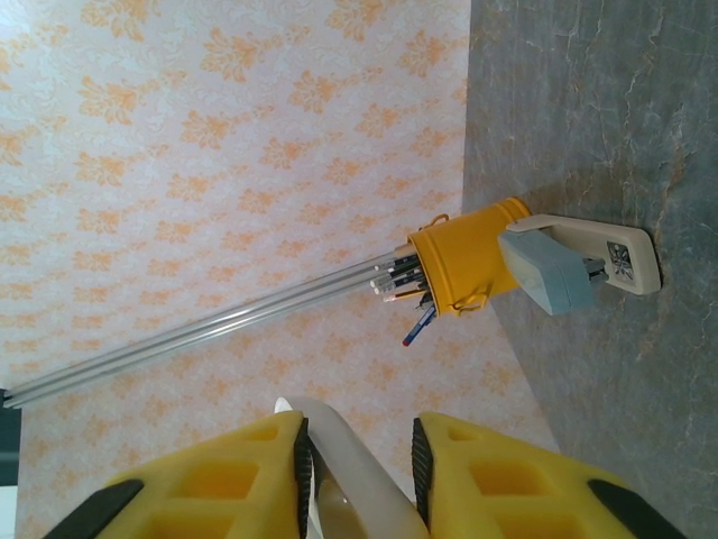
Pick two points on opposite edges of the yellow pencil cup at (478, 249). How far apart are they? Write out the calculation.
Real span ~ 8.6 cm
Opposite edges: (464, 214), (496, 294)
Span in the image = sqrt((496 - 464)**2 + (294 - 214)**2) = 86 px
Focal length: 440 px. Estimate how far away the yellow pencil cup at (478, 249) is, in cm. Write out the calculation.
Depth = focal length * real span / span in the image = 440 * 8.6 / 86 = 44.0 cm
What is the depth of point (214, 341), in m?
0.86
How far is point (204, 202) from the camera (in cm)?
57.5
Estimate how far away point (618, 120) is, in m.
0.25
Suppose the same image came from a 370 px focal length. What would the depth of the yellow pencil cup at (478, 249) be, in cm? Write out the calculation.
Depth = focal length * real span / span in the image = 370 * 8.6 / 86 = 37.0 cm
